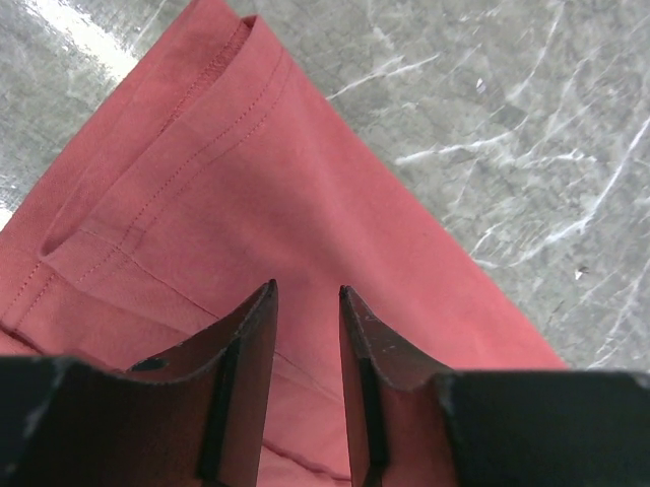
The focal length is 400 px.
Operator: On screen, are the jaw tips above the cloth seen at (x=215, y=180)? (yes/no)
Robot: No.
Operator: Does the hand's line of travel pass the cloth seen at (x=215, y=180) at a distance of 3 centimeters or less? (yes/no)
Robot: No.
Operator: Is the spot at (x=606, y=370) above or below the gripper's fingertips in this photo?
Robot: The spot at (x=606, y=370) appears below the gripper's fingertips in the photo.
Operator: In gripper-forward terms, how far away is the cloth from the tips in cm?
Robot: About 3.6 centimeters, forward only.
